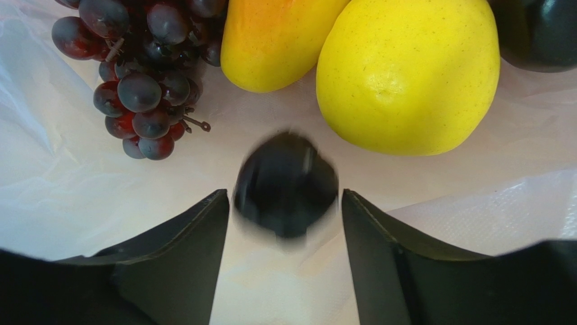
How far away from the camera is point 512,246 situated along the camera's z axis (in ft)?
0.624

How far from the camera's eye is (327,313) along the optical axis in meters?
0.251

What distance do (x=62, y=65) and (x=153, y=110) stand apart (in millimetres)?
139

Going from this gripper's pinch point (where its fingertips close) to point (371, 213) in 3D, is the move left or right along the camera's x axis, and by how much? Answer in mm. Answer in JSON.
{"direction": "right", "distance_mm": 32}

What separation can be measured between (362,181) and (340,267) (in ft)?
0.253

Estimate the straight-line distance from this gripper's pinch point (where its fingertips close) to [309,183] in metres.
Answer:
0.023

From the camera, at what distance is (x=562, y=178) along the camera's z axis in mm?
169

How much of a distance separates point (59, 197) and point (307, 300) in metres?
0.263

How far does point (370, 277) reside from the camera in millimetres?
97

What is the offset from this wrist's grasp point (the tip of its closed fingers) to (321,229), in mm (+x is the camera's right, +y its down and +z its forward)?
(28, 35, 74)

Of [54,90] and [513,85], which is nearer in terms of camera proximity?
[513,85]

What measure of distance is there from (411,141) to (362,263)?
5.4 centimetres

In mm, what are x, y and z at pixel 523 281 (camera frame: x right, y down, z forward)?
(32, 16, 38)

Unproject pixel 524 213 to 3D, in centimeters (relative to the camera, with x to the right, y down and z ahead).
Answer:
(15.1, 3.3, 18.1)

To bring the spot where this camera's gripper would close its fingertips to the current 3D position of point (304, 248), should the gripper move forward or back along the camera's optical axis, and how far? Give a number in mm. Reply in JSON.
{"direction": "forward", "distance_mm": 84}

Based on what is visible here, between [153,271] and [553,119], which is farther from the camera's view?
[553,119]

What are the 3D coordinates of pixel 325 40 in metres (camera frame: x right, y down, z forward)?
(0.018, -0.055, 0.131)

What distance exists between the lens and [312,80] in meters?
0.187

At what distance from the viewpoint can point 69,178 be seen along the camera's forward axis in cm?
27.6

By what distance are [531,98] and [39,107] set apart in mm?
366

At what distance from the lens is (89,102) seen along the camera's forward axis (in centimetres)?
23.9

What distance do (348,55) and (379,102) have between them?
0.023 metres

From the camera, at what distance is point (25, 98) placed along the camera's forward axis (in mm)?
254

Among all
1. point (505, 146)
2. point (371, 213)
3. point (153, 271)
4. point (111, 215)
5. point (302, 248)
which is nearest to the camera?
point (153, 271)

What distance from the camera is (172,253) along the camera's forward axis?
0.078m

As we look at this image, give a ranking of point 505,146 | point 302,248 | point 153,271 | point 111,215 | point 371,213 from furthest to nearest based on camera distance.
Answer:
1. point 111,215
2. point 302,248
3. point 505,146
4. point 371,213
5. point 153,271
